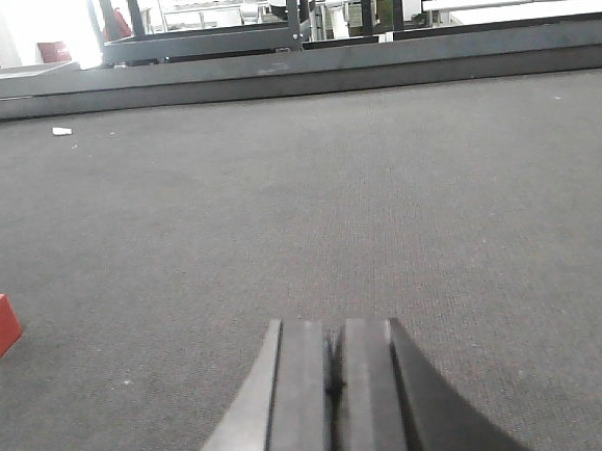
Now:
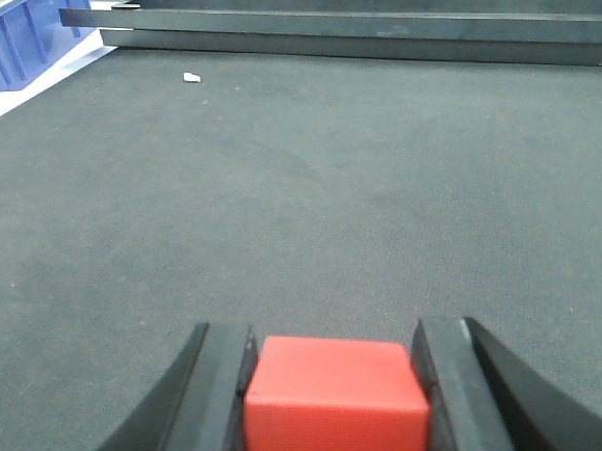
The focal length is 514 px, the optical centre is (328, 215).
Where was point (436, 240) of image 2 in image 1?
[333, 212]
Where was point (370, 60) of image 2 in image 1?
[256, 100]
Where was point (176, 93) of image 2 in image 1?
[42, 144]
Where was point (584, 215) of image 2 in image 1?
[481, 172]
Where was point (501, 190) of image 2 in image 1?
[396, 167]
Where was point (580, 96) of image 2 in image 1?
[459, 97]
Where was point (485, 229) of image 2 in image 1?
[383, 196]
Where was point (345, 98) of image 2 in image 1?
[231, 126]
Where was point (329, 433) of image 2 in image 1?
out of view
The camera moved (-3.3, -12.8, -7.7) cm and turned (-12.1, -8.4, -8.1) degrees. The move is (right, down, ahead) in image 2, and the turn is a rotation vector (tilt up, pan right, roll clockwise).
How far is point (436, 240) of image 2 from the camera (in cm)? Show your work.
Same point in image 1: (333, 212)
Lens distortion: small
Without the rotation = (333, 212) rotated by (12.1, 8.4, 8.1) degrees = (418, 107)
Shift in y = 107 - 240 = -133 px
Pixels from centre = 107 - 215 = -108 px
Depth = (focal length · move down - pixels from centre · move ahead) / shift = (514 · (-12.8) - (-108) · (-7.7)) / (-133) = (-6579.2 - 831.6) / (-133) = -7410.8 / (-133) = 55.7 cm
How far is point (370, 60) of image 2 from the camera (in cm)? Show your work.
Same point in image 1: (256, 100)
Lens distortion: small
Without the rotation = (256, 100) rotated by (12.1, 8.4, 8.1) degrees = (355, -24)
Shift in y = -24 - 60 = -84 px
Pixels from centre = -24 - 215 = -239 px
Depth = (focal length · move down - pixels from centre · move ahead) / shift = (514 · (-12.8) - (-239) · (-7.7)) / (-84) = (-6579.2 - 1840.3) / (-84) = -8419.5 / (-84) = 100.2 cm
